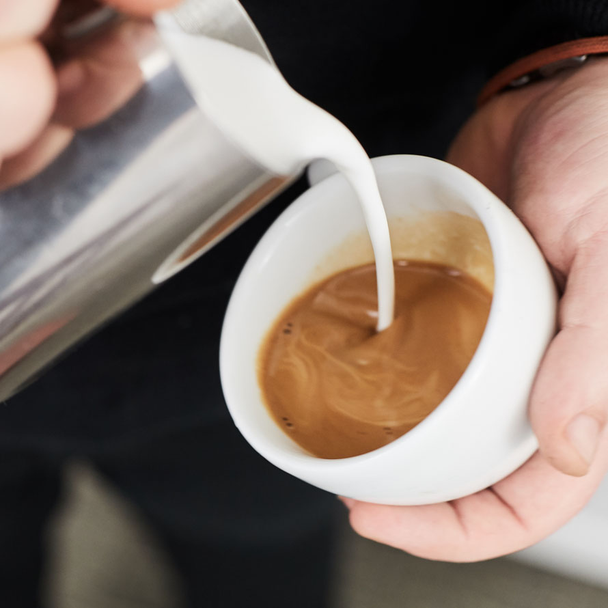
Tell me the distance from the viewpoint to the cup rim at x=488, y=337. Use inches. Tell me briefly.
From where the picture was taken, the cup rim at x=488, y=337 is about 9.2 in away.
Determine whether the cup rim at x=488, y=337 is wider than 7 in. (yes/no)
no
